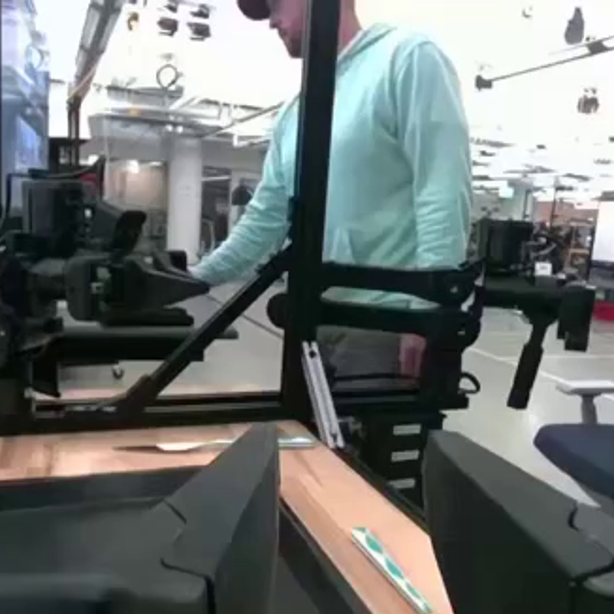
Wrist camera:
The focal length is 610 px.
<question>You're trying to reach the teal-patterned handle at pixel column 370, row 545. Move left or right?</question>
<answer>right</answer>
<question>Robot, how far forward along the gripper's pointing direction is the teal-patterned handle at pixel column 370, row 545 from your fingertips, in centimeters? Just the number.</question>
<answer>33.3</answer>
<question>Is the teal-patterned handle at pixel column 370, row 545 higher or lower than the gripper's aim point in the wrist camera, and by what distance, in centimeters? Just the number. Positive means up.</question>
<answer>-28.1</answer>
